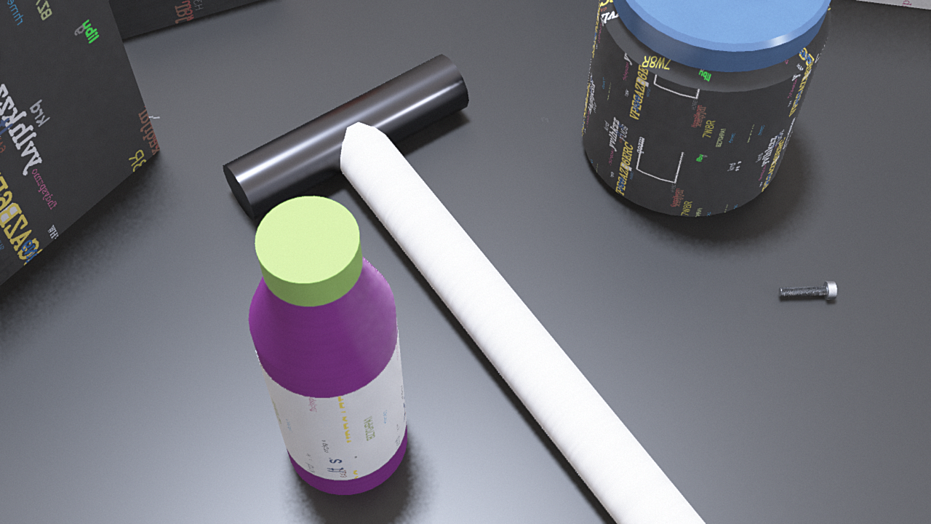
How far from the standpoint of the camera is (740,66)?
0.434 metres

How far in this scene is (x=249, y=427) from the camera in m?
0.463

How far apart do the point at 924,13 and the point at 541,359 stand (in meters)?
0.283

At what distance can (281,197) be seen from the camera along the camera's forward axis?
0.504 metres

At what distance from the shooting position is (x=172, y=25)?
0.575 meters

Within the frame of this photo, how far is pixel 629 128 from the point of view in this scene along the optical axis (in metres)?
0.479

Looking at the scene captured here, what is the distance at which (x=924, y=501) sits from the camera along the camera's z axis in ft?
1.469

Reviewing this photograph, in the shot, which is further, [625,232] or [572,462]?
[625,232]

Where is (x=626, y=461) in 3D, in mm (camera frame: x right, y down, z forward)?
(58, 72, 429)

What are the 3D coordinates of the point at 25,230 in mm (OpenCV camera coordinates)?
(-181, -13, 490)

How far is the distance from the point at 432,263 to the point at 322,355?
0.410ft

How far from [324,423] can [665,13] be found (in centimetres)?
19.2

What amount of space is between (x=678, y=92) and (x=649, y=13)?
32mm

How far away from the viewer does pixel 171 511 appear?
0.445 m

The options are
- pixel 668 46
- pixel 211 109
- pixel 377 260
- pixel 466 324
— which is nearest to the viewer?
pixel 668 46

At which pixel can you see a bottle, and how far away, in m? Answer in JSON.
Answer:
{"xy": [328, 347], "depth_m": 0.359}

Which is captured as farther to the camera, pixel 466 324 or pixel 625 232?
pixel 625 232

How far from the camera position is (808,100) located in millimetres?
552

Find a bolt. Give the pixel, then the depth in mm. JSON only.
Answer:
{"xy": [815, 290], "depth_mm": 491}
